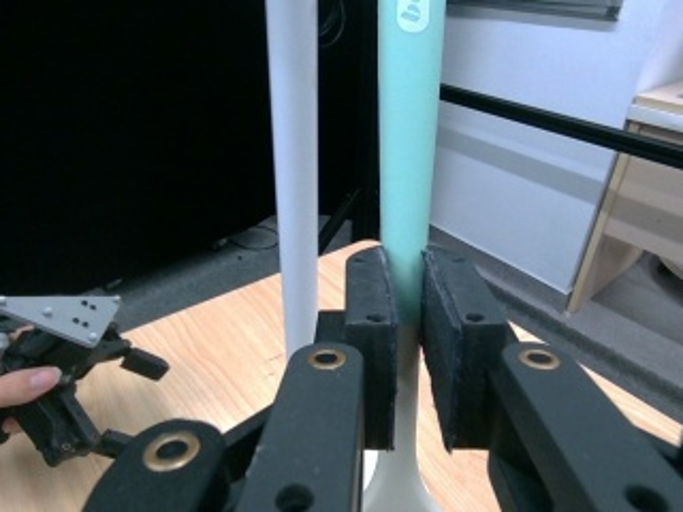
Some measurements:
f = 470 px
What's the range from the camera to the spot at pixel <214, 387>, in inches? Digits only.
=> 20.0
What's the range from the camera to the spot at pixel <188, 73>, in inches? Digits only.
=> 57.5
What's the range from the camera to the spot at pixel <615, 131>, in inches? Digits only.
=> 39.2
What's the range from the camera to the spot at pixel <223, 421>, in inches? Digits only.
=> 18.5
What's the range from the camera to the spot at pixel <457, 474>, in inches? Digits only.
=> 16.6
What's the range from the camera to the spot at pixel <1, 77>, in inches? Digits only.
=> 45.8
